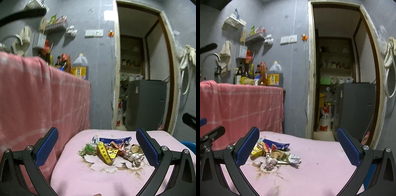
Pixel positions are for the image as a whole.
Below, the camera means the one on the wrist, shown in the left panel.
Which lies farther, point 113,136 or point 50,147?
point 113,136

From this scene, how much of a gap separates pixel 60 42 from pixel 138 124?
1389 mm

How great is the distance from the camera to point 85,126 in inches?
23.07

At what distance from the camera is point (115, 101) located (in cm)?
80.3

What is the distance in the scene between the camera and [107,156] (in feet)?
0.652

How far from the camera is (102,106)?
0.804m

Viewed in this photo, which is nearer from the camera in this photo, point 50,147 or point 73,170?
point 50,147

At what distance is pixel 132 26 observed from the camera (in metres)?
1.487

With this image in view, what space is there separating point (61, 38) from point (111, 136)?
0.986 meters

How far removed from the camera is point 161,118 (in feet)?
3.744

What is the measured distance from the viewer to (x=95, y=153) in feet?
0.756

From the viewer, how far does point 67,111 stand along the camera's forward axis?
0.301m

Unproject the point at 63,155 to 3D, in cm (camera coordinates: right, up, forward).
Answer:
(-10.2, -17.0, 22.4)

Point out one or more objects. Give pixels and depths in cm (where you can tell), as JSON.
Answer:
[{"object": "pink cloth-covered table", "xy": [95, 179], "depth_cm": 14.2}, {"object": "grey cabinet", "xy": [145, 103], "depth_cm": 113.1}, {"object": "blue basin", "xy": [194, 149]}, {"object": "pink cloth", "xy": [27, 98], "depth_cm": 11.5}]

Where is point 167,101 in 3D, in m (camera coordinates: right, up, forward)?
(1.037, -0.043, 1.103)

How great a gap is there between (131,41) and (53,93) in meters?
2.412

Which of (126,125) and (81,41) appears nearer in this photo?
(81,41)

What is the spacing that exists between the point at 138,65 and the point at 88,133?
209.1 centimetres
